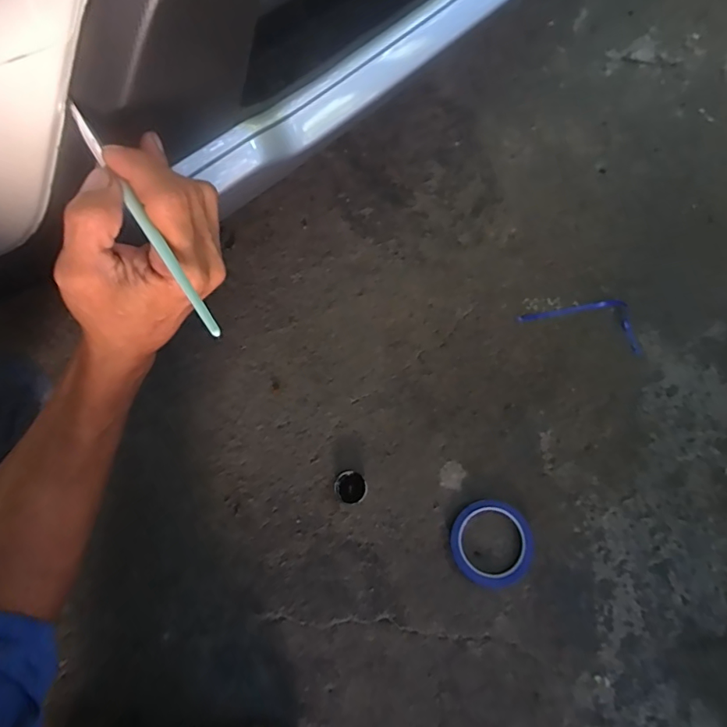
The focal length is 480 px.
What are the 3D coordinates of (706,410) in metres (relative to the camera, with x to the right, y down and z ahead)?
(0.465, 0.064, 0.646)

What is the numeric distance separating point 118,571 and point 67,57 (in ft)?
1.84

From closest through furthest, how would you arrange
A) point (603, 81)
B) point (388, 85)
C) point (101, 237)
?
point (101, 237) < point (388, 85) < point (603, 81)

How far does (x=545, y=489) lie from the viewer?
0.62m

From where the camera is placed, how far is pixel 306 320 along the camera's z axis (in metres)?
0.69

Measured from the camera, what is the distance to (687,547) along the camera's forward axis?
59.1cm

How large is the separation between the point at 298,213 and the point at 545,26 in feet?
1.91

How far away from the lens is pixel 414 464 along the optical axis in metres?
0.62

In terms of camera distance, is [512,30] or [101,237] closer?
[101,237]

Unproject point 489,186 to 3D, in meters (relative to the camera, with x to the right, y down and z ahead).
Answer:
(0.201, -0.283, 0.760)

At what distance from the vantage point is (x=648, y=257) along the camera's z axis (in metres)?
0.72

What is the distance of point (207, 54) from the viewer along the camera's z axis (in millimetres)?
269

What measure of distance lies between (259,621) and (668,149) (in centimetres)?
93.0

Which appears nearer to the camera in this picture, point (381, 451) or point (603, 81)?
point (381, 451)

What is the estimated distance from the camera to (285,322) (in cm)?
69.0

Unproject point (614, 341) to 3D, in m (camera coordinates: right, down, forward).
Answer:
(0.360, -0.032, 0.682)

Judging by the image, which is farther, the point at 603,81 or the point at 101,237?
the point at 603,81

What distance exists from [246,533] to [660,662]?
0.51 metres

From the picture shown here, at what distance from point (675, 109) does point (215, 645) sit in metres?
1.06

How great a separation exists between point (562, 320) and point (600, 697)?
462 millimetres

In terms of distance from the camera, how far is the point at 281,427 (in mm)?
642

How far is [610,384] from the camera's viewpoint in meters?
0.66

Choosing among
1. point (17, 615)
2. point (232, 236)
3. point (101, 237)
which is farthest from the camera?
point (232, 236)
